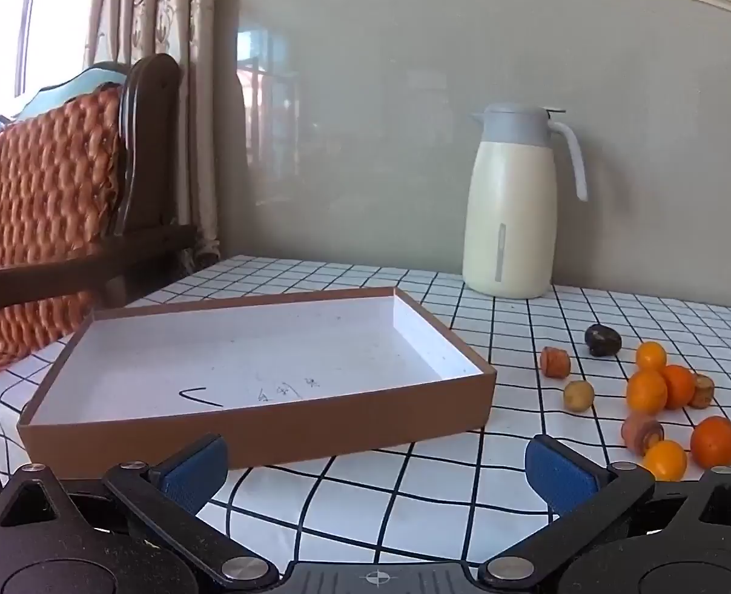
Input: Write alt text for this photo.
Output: A gripper faces a shallow open box, a cream jug and scattered fruit on a checked tablecloth.
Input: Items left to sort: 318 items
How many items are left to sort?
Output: 318 items
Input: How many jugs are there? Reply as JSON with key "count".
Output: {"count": 1}
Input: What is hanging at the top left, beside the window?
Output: A patterned curtain
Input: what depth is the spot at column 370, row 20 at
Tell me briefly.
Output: The depth is 68.9 centimetres.
